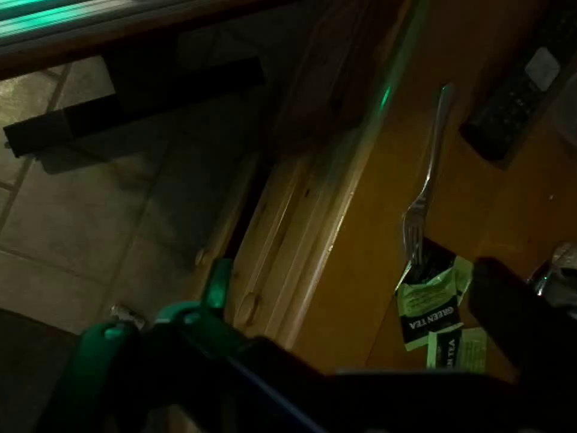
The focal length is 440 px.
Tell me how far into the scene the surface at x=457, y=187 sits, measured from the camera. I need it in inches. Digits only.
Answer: 17.9
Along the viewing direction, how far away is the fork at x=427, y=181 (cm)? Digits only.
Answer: 43.8
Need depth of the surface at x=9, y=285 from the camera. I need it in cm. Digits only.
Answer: 114.3
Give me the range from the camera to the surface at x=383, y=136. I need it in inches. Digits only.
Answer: 16.6
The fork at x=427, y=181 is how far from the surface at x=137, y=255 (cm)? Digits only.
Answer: 98.8
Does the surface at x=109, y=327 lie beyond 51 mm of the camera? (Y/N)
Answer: Y
